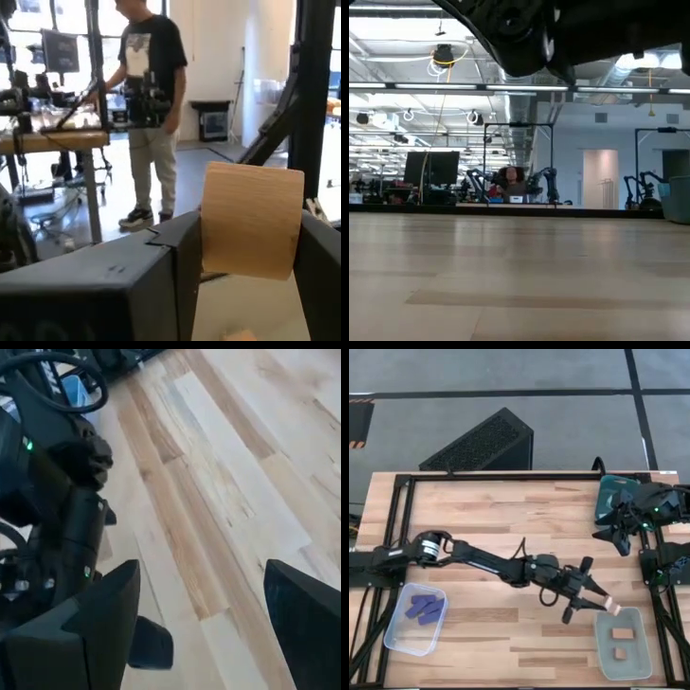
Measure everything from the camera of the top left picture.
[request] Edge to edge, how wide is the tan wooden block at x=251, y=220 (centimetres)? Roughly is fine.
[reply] The tan wooden block at x=251, y=220: about 3 centimetres.
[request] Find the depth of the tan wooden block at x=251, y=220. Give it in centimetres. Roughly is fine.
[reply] Approximately 10 centimetres.
